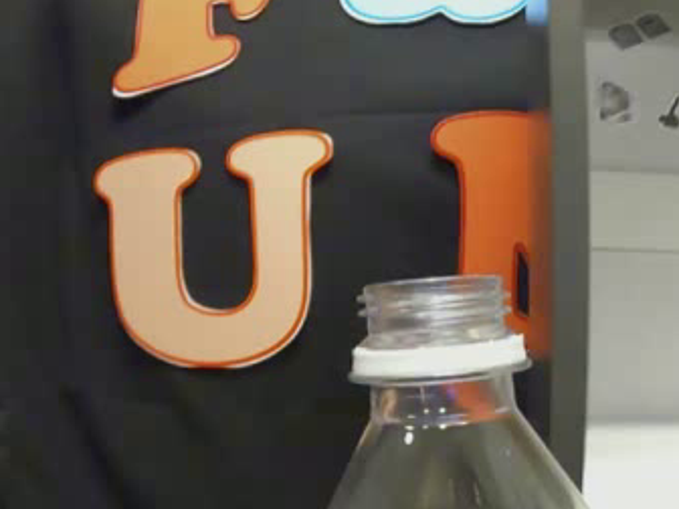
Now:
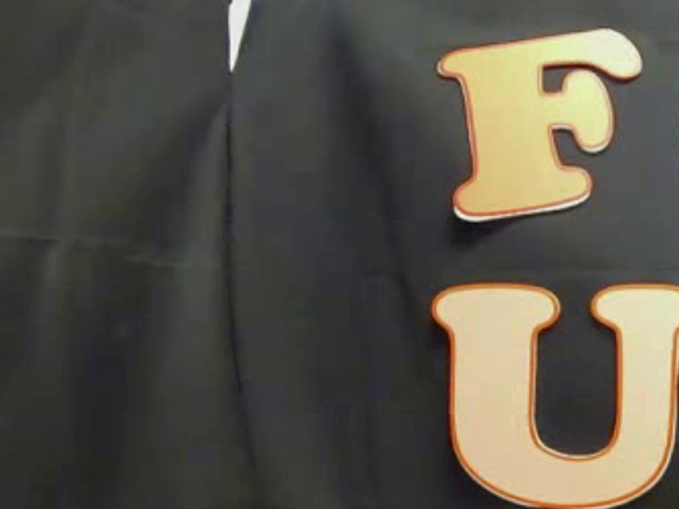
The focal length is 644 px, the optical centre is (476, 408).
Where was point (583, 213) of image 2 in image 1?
[229, 75]
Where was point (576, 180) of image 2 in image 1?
[225, 47]
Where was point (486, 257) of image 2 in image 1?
[144, 129]
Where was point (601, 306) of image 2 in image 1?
[235, 158]
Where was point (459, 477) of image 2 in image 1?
[128, 344]
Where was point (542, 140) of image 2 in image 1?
[201, 16]
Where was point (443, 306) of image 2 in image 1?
[102, 178]
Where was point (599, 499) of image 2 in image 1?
[247, 353]
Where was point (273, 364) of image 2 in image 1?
out of view
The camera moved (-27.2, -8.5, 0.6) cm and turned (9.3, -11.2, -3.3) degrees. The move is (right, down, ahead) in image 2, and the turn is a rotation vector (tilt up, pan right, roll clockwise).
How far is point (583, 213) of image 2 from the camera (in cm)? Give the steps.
Match in image 1: (229, 75)
Lens distortion: too large to triangulate
Estimated depth: about 76.0 cm
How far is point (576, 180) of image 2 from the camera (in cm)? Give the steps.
Match in image 1: (225, 47)
Lens distortion: too large to triangulate
Estimated depth: about 76.2 cm
